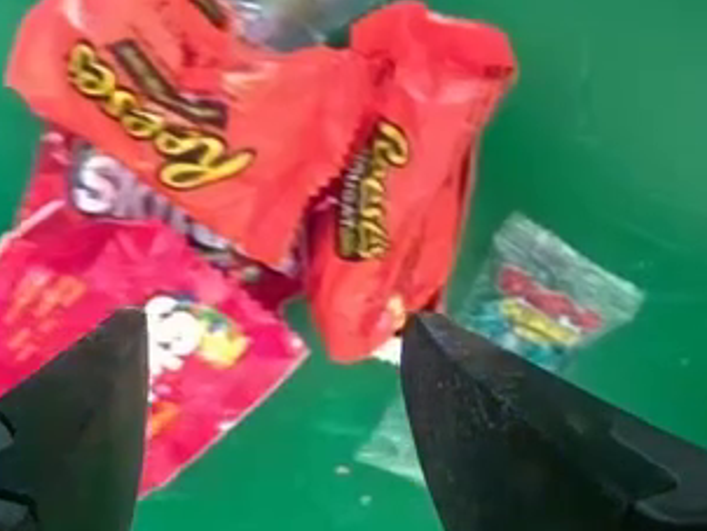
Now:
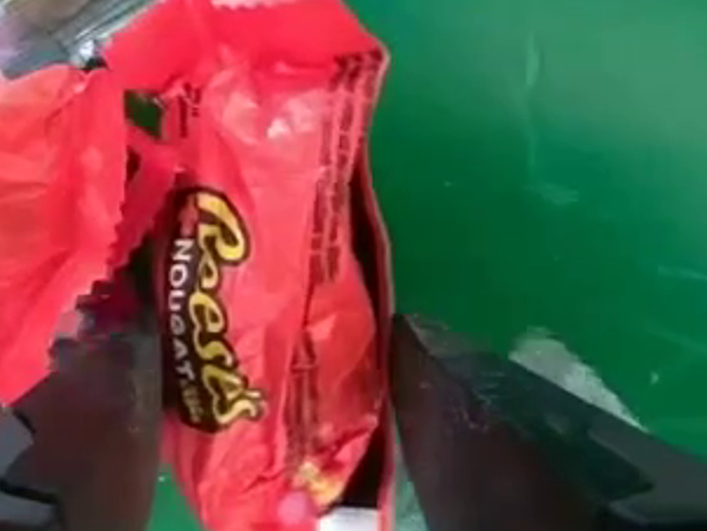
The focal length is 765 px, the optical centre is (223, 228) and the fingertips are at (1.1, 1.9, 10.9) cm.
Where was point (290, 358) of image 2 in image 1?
[414, 226]
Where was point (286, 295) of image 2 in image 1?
[427, 189]
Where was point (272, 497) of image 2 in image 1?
[372, 312]
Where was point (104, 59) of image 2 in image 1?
[347, 44]
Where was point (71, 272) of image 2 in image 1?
[312, 170]
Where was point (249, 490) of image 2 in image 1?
[360, 304]
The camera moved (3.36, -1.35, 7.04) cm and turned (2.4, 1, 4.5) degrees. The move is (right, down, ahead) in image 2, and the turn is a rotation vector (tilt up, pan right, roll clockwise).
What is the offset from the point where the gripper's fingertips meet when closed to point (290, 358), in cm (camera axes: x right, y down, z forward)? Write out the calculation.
Match in image 1: (414, 226)
Lens distortion: small
With the camera's turn undone = (414, 226) rotated by (-2.4, -1, -4.5) degrees = (400, 244)
Parallax in y = 244 - 358 = -114 px
Pixels from centre = 244 - 228 = 16 px
Depth = (focal length · move down - pixels from centre · move ahead) / parallax = (765 · (-1.35) - 16 · 7.04) / (-114) = (-1032.75 - 112.64) / (-114) = -1145.39 / (-114) = 10.0 cm
Right of the camera = (x - centre x) · depth / focal length = (290 - 223) · 10.0 / 765 = 0.9 cm
Down from the camera = (y - centre y) · depth / focal length = (358 - 228) · 10.0 / 765 = 1.7 cm
From the fingertips = (right, down, depth) - fingertips = (0.9, 1.7, 10.0) - (1.1, 1.9, 10.9) = (-0.2, -0.2, -0.9) cm
Between the fingers? yes
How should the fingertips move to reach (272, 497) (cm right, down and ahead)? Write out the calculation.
Match in image 1: (372, 312)
Lens distortion: small
With the camera's turn undone = (372, 312) rotated by (-2.4, -1, -4.5) degrees = (366, 333)
Parallax in y = 333 - 497 = -164 px
Pixels from centre = 333 - 228 = 105 px
Depth = (focal length · move down - pixels from centre · move ahead) / parallax = (765 · (-1.35) - 105 · 7.04) / (-164) = (-1032.75 - 739.2) / (-164) = -1771.95 / (-164) = 10.8 cm
Right of the camera = (x - centre x) · depth / focal length = (272 - 223) · 10.8 / 765 = 0.7 cm
Down from the camera = (y - centre y) · depth / focal length = (497 - 228) · 10.8 / 765 = 3.8 cm
From the fingertips = (right, down, depth) - fingertips = (0.7, 3.8, 10.8) - (1.1, 1.9, 10.9) = (-0.4, 1.9, -0.1) cm
Between the fingers? no
